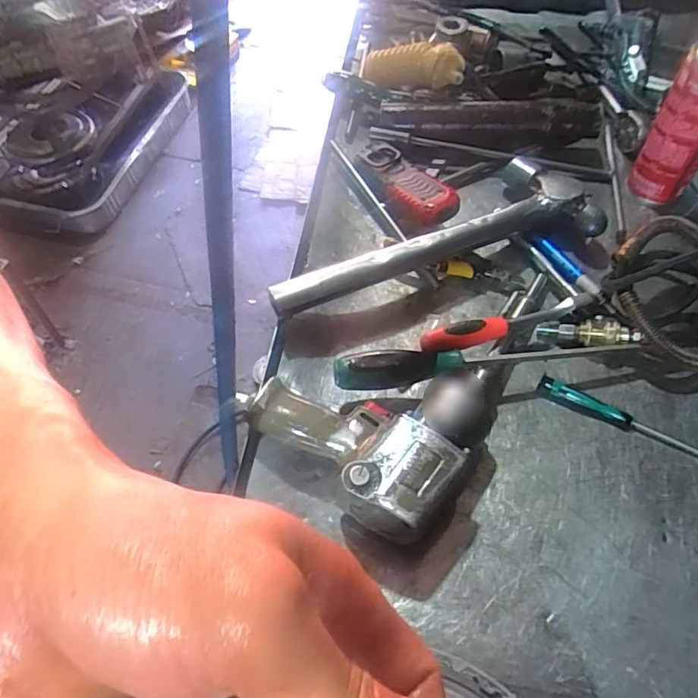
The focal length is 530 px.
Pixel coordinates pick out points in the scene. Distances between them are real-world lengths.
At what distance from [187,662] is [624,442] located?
1.517 feet

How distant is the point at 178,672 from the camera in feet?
0.391

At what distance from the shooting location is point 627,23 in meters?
0.777

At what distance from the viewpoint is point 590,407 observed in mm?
499

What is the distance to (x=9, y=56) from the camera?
1622mm

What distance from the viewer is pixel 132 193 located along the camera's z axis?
1826mm

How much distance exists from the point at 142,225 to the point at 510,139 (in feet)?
4.556

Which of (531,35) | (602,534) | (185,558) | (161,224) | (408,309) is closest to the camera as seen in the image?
(185,558)

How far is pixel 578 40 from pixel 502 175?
0.387 m

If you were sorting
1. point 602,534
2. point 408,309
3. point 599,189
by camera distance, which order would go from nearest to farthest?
point 602,534 < point 408,309 < point 599,189

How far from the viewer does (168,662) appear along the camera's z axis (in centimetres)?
12.0

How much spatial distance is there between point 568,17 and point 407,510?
0.899 meters

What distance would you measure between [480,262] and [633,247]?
151mm

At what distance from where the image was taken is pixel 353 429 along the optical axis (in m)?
0.437

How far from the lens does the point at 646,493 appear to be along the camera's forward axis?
1.498 feet

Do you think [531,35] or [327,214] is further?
[531,35]

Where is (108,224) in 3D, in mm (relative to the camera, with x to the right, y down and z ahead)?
(-788, -408, 1739)

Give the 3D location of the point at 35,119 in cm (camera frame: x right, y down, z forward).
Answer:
(-94.6, -69.2, 160.4)

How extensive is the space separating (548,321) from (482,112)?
292 mm

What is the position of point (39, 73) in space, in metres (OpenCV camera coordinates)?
(-0.995, -0.885, 1.706)

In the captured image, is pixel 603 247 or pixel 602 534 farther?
pixel 603 247

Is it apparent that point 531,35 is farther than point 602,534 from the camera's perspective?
Yes

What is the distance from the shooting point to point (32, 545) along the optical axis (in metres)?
0.131
